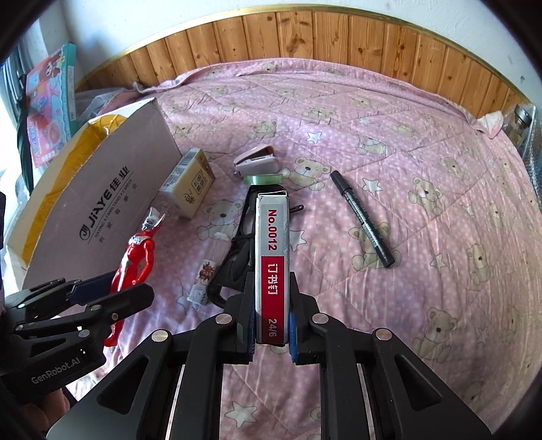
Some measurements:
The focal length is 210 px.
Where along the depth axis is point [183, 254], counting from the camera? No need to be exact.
roughly 22 centimetres

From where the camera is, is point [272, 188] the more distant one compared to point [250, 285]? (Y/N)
Y

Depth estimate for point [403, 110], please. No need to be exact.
roughly 36 centimetres

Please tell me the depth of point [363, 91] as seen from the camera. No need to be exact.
roughly 41 centimetres

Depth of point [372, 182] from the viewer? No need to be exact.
roughly 25 centimetres

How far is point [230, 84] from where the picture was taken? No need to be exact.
roughly 47 centimetres

